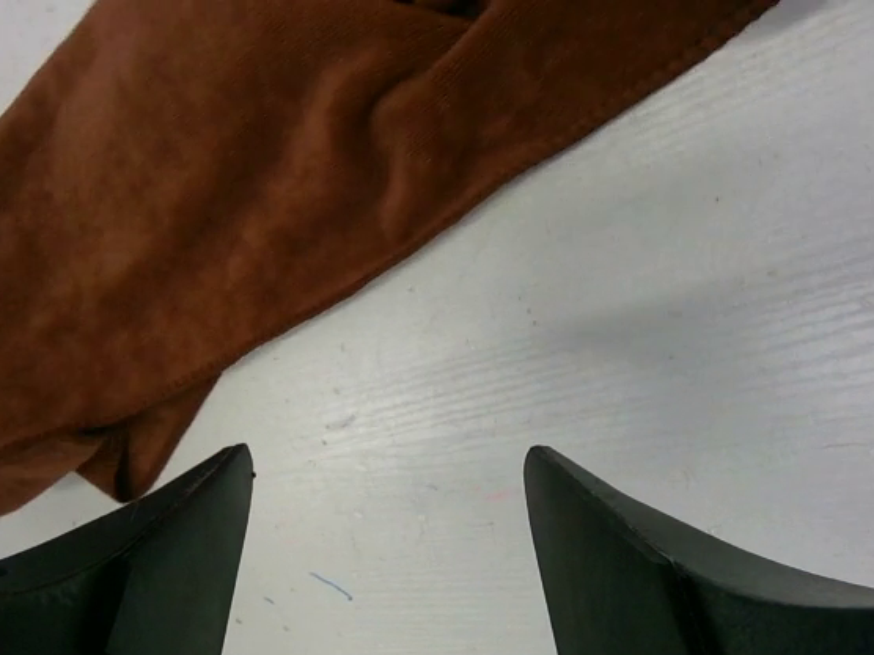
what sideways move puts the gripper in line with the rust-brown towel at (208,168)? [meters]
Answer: 0.07 meters to the left
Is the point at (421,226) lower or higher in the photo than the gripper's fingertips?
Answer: higher
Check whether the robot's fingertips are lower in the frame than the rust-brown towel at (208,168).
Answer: yes
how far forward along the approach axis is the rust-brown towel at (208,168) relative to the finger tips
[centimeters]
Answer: 13 centimeters
